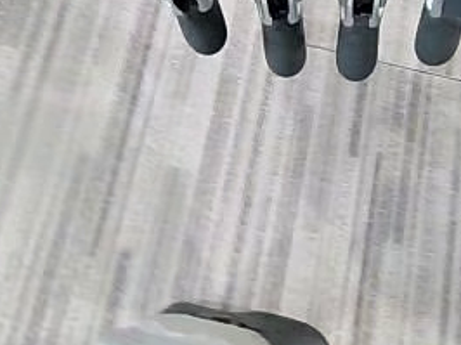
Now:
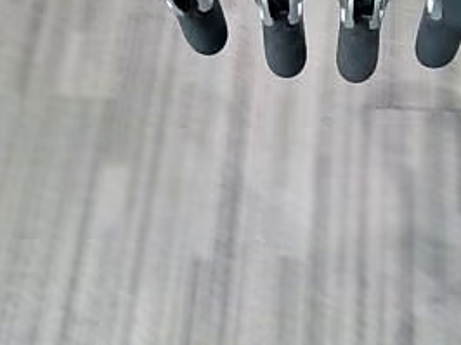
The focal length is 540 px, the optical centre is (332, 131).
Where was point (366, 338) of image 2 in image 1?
[242, 253]
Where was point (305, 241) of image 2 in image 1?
[199, 155]
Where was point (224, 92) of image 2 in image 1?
out of view
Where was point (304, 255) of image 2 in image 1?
[194, 168]
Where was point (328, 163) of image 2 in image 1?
[234, 84]
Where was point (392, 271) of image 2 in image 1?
[278, 195]
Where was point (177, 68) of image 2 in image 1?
out of view
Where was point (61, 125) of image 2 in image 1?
out of view
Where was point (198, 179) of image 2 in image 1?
[97, 76]
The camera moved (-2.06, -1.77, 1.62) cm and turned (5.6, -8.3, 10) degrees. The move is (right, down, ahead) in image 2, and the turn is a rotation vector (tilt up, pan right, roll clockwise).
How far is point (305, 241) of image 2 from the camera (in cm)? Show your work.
Same point in image 1: (199, 155)
Lens distortion: small
Without the rotation = (199, 155) rotated by (-5.6, 8.3, -10) degrees = (289, 223)
Shift in y = 223 - 241 = -18 px
Pixels from centre = 223 - 131 = 92 px
Depth = (focal length * move down - pixels from centre * move ahead) / shift = (540 * (-1.77) - 92 * 1.62) / (-18) = (-955.8 - 149.04) / (-18) = -1104.84 / (-18) = 61.4 cm
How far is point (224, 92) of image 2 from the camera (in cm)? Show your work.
Same point in image 1: out of view, so can't triangulate
Estimated depth ≈ 67.2 cm
